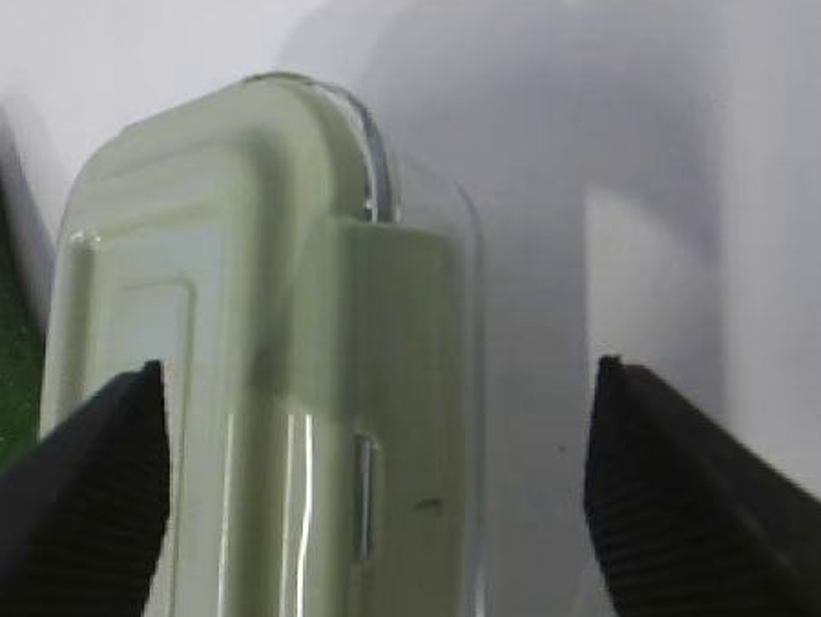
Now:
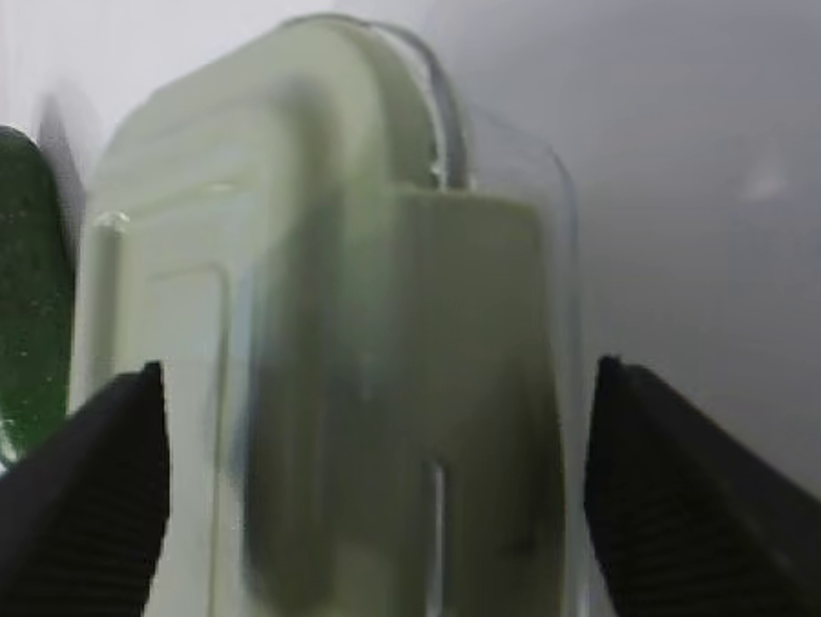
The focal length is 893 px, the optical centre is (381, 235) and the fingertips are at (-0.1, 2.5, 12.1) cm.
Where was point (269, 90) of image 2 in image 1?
[231, 134]
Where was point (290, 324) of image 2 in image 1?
[250, 331]
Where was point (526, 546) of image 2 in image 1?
[434, 505]
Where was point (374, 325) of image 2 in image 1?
[321, 332]
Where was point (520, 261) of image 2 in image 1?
[434, 280]
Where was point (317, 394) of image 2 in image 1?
[272, 389]
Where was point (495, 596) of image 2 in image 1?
[408, 539]
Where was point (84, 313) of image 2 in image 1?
[58, 318]
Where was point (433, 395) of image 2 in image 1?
[365, 385]
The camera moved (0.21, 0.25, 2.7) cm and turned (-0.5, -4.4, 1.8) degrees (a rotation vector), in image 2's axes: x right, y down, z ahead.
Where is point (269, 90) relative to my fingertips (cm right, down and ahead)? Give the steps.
Same point in image 1: (231, 134)
Lens distortion: small
Corrected for the turn = (231, 134) rotated by (0.5, 4.4, -1.8) degrees = (297, 131)
Parallax in y = 131 - 90 = 41 px
Pixels from centre = 131 - 235 = -104 px
Depth = (focal length · move down - pixels from centre · move ahead) / parallax = (893 · 0.25 - (-104) · 2.7) / 41 = (223.25 - (-280.8)) / 41 = 504.05 / 41 = 12.3 cm
Right of the camera = (x - centre x) · depth / focal length = (269 - 381) · 12.3 / 893 = -1.5 cm
Down from the camera = (y - centre y) · depth / focal length = (90 - 235) · 12.3 / 893 = -2.0 cm
Offset = (right, down, depth) - fingertips = (-1.5, -2.0, 12.3) - (-0.1, 2.5, 12.1) = (-1.4, -4.5, 0.2) cm
If I closed now, would that point be between the fingertips? no
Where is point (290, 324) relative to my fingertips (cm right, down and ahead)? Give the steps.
Same point in image 1: (250, 331)
Lens distortion: small
Corrected for the turn = (250, 331) rotated by (0.5, 4.4, -1.8) degrees = (322, 325)
Parallax in x = 322 - 290 = 32 px
Pixels from centre = 322 - 381 = -59 px
Depth = (focal length · move right - pixels from centre · move ahead) / parallax = (893 · 0.21 - (-59) · 2.7) / 32 = (187.53 - (-159.3)) / 32 = 346.83 / 32 = 10.8 cm
Right of the camera = (x - centre x) · depth / focal length = (290 - 381) · 10.8 / 893 = -1.1 cm
Down from the camera = (y - centre y) · depth / focal length = (324 - 235) · 10.8 / 893 = 1.1 cm
Offset = (right, down, depth) - fingertips = (-1.1, 1.1, 10.8) - (-0.1, 2.5, 12.1) = (-1.0, -1.4, -1.3) cm
If I closed now, would that point be between the fingertips? no
